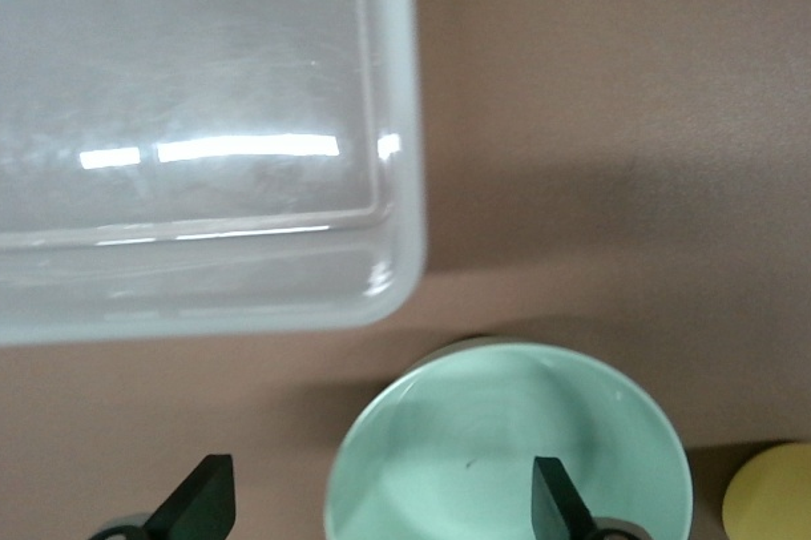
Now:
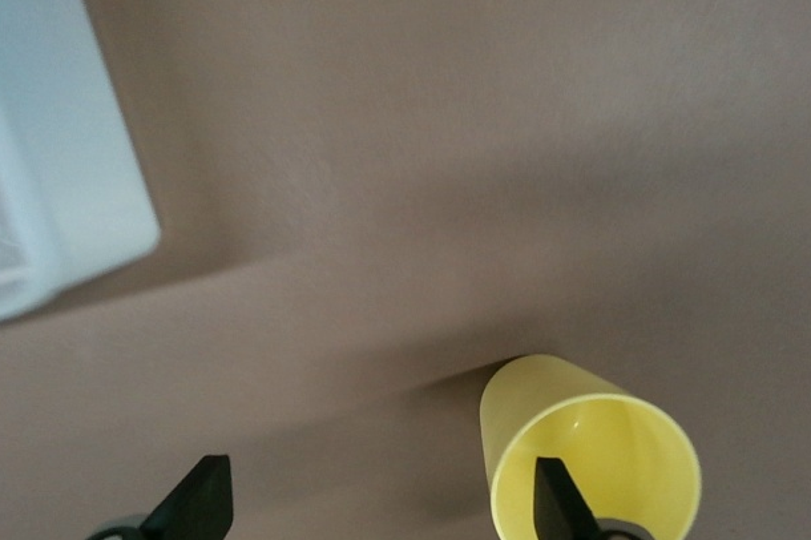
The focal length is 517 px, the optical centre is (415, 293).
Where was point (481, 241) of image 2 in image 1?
[789, 299]
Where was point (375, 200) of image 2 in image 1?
[676, 225]
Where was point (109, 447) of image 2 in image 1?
[272, 459]
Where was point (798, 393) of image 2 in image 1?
out of view
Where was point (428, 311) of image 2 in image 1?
[700, 371]
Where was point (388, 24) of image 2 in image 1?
[759, 4]
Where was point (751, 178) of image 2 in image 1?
out of view
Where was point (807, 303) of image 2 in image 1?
out of view
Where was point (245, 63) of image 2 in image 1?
[565, 20]
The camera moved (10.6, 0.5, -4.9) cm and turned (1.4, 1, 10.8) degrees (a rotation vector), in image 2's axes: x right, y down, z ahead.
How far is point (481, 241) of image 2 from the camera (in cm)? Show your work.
In image 1: (789, 299)
Lens distortion: small
With the camera's turn undone = (789, 299) rotated by (-1.4, -1, -10.8) degrees = (771, 243)
Disparity in x = 771 - 481 = 290 px
Pixels from centre = 771 - 415 = 356 px
Depth = (focal length * move right - pixels from centre * move ahead) / disparity = (517 * 10.6 - 356 * (-4.9)) / 290 = (5480.2 - (-1744.4)) / 290 = 7224.6 / 290 = 24.9 cm
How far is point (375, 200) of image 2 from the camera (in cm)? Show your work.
In image 1: (676, 225)
Lens distortion: small
With the camera's turn undone = (676, 225) rotated by (-1.4, -1, -10.8) degrees = (648, 192)
Disparity in x = 648 - 375 = 273 px
Pixels from centre = 648 - 415 = 233 px
Depth = (focal length * move right - pixels from centre * move ahead) / disparity = (517 * 10.6 - 233 * (-4.9)) / 273 = (5480.2 - (-1141.7)) / 273 = 6621.9 / 273 = 24.3 cm
